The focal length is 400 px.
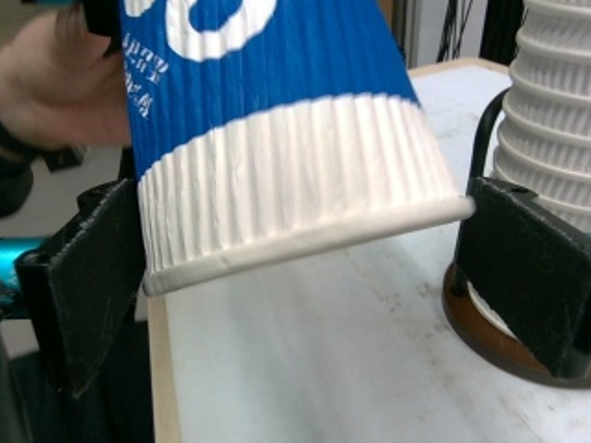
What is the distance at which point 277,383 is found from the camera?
0.754ft

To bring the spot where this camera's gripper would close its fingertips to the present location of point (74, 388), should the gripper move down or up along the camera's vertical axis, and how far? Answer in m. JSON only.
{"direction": "down", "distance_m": 0.023}

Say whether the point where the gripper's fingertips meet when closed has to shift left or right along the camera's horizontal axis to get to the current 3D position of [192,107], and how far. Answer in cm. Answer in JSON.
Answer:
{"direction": "left", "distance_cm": 2.1}

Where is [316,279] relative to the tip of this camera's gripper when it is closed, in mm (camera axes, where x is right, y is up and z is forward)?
(14, -36, 182)

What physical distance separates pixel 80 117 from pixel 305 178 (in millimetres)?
199

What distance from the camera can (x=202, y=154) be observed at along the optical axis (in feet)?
0.247

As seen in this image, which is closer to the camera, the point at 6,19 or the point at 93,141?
the point at 93,141

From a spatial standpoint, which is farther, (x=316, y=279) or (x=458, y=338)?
(x=316, y=279)

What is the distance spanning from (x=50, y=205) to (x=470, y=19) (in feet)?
5.833

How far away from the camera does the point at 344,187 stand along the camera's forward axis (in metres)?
0.070

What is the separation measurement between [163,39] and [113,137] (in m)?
0.166

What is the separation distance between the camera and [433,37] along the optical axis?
82.18 inches

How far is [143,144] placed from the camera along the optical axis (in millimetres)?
85

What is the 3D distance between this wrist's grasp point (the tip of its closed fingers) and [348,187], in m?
0.045

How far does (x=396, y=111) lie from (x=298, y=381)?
190 millimetres

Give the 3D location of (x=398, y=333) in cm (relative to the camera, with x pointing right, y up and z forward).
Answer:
(6.2, -6.8, 25.0)

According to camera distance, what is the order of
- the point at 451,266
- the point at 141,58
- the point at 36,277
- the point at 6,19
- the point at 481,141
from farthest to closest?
1. the point at 6,19
2. the point at 451,266
3. the point at 481,141
4. the point at 141,58
5. the point at 36,277

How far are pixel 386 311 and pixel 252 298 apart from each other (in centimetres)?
9.3

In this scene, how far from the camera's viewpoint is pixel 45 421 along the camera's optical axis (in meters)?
0.320

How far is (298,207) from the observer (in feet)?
0.228

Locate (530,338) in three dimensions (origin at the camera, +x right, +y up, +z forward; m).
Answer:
(0.048, -0.024, 0.085)

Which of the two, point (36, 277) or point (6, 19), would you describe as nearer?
point (36, 277)

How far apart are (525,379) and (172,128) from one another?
0.226 meters

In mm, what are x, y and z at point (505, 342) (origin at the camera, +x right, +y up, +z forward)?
(113, -66, 225)

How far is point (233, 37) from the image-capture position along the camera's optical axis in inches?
3.04

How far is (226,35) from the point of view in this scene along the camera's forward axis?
0.078m

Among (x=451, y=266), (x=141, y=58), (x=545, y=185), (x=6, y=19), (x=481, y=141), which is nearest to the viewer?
(x=141, y=58)
